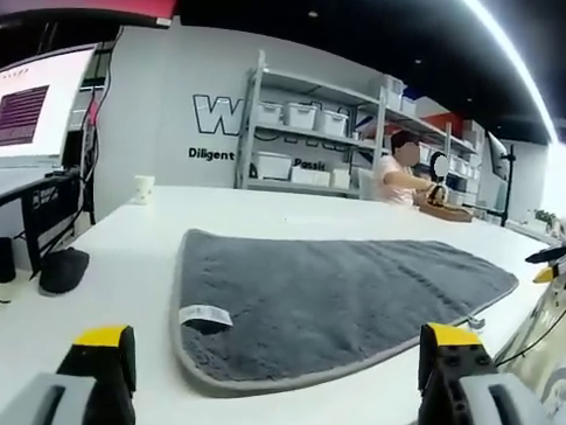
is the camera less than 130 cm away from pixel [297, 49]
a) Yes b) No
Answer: b
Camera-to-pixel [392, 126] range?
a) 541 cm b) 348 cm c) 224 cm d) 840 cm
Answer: b
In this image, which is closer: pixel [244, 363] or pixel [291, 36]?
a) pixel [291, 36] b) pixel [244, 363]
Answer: b
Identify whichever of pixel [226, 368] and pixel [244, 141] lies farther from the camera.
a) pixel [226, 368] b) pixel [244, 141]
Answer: b
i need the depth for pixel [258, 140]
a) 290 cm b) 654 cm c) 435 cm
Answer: a
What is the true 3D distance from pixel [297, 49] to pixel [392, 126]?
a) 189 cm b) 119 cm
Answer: a
